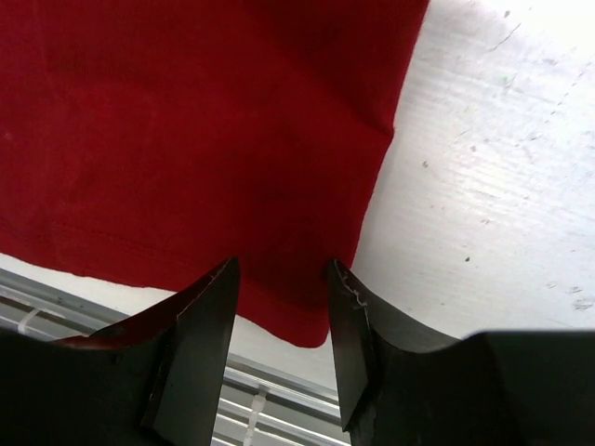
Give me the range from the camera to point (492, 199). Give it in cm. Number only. 13
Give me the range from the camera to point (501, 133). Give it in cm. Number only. 12
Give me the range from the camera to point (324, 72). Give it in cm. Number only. 12
